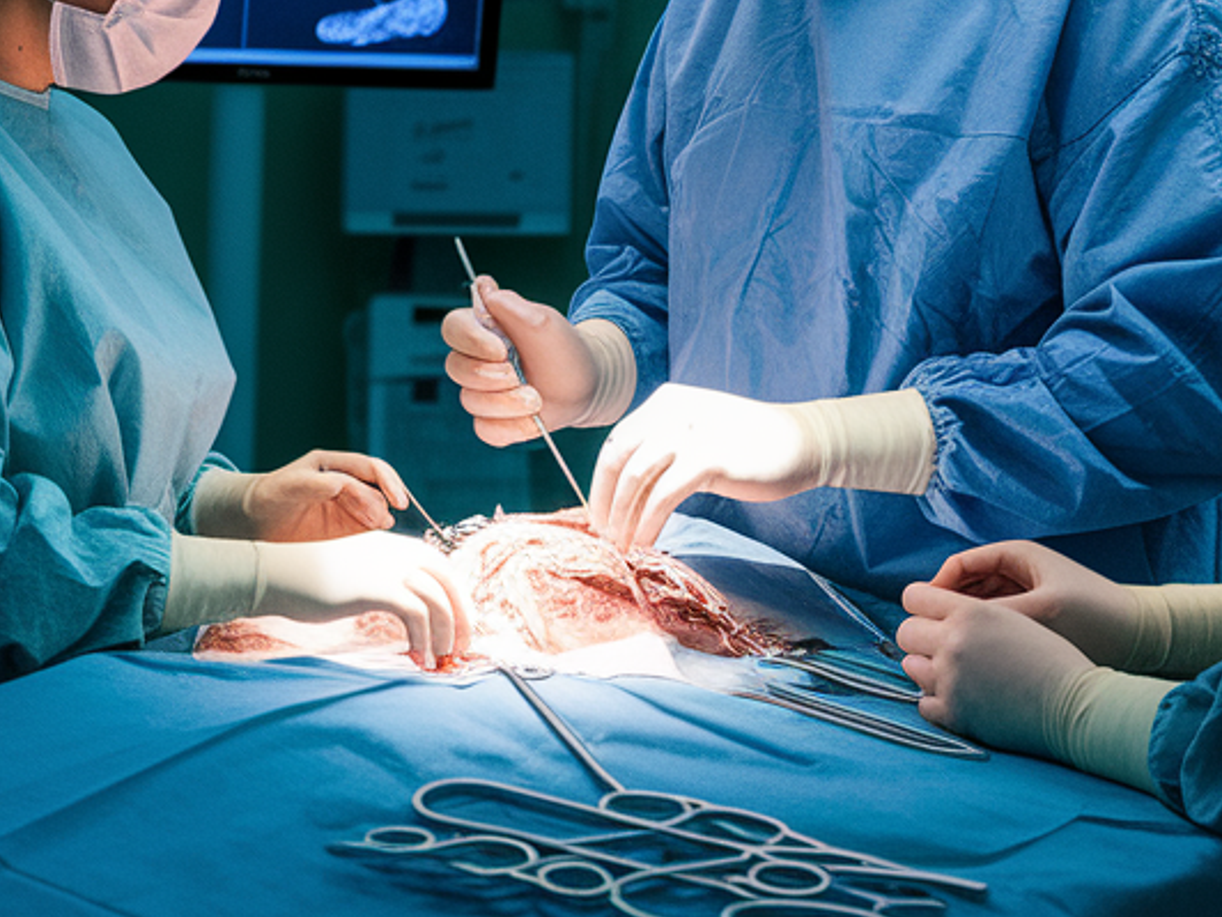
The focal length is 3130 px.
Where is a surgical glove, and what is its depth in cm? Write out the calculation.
Pixel: (754, 453)
Edges: (591, 474), (931, 430)
Apparent span = √((931 − 591)² + (474 − 430)²) = 343 px
True span ≈ 21.3 cm
Depth = focal length × true span ÷ apparent span = 3130 × 21.3 ÷ 343 = 194.4 cm
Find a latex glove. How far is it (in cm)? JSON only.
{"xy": [1110, 610], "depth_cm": 187.4}
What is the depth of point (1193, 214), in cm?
195.5
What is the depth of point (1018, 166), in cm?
204.6
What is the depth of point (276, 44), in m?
3.256
